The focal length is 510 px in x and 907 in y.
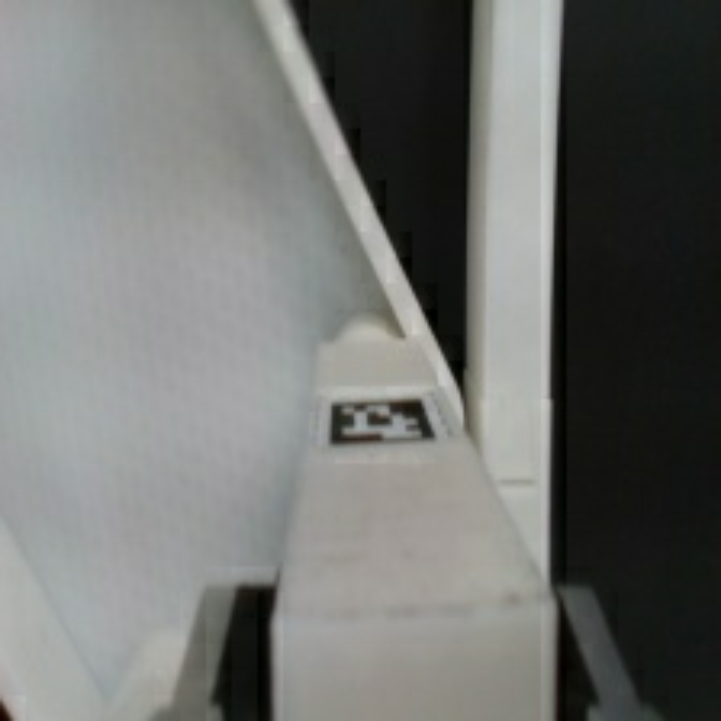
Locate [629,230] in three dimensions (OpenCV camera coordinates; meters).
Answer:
(0.093, -0.025, 0.181)

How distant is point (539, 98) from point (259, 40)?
3.65 inches

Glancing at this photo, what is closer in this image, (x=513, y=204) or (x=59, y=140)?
(x=513, y=204)

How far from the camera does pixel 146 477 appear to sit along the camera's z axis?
189mm

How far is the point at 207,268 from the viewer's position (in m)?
0.182

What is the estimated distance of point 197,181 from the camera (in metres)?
0.179

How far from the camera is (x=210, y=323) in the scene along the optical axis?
0.183 meters

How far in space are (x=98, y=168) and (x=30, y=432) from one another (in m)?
0.062

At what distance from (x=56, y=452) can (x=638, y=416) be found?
21.4 centimetres

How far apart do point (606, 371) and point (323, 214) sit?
0.107 meters

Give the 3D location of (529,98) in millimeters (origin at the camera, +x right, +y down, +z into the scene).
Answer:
(48, -43, 150)

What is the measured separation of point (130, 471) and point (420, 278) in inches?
4.49

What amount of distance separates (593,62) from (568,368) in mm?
60

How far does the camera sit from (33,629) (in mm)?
195

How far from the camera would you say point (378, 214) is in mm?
181

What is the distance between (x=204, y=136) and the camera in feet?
0.583

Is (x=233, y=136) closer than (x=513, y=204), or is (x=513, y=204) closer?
(x=513, y=204)

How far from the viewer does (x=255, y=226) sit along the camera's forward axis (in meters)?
0.180

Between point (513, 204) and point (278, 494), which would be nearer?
point (513, 204)

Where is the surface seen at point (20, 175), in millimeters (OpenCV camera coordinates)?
(-121, -36, 179)

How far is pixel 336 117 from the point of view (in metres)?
0.178
